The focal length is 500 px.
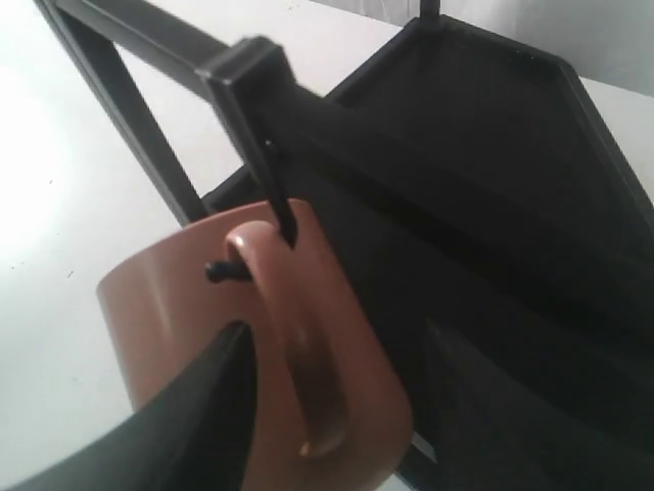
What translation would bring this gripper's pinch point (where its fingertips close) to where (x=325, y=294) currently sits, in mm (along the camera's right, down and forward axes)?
(-2, -17, 1)

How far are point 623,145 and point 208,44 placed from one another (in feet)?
1.616

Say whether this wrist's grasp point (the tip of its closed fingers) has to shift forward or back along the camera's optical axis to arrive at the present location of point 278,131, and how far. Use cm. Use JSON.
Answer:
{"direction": "back", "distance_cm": 2.6}

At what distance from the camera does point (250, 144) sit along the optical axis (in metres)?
0.101

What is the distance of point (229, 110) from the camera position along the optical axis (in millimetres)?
96

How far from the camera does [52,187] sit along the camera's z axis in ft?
1.838

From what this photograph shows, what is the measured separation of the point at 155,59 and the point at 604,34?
0.513 metres

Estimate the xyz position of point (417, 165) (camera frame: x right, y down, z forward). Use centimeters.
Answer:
(1.5, -1.0, 8.2)

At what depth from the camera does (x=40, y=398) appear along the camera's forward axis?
1.367 ft

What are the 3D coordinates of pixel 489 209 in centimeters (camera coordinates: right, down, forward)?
(2.5, -0.2, 7.7)

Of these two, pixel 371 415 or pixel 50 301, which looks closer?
pixel 371 415

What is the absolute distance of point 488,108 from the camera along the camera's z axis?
299 mm

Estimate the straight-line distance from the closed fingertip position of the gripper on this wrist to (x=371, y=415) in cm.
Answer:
1.4

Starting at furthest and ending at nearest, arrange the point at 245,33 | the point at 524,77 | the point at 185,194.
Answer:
1. the point at 245,33
2. the point at 524,77
3. the point at 185,194

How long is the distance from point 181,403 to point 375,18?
67.4 centimetres

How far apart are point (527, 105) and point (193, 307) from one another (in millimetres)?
248

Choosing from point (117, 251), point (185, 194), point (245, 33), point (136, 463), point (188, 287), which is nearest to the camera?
point (136, 463)

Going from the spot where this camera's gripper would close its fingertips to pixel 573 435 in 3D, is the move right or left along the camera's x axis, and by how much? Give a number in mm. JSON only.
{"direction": "right", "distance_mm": 31}

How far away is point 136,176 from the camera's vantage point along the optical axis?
552mm

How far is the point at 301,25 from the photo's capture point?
0.666m

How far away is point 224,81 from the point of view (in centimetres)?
9.1

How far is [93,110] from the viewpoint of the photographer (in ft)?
2.054

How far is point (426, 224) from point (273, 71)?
42 millimetres

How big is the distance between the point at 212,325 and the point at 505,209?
78 mm

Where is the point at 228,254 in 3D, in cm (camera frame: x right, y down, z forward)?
(-2.4, 0.7, 12.5)

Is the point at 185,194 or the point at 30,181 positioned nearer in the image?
the point at 185,194

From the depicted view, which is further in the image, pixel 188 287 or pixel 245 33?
pixel 245 33
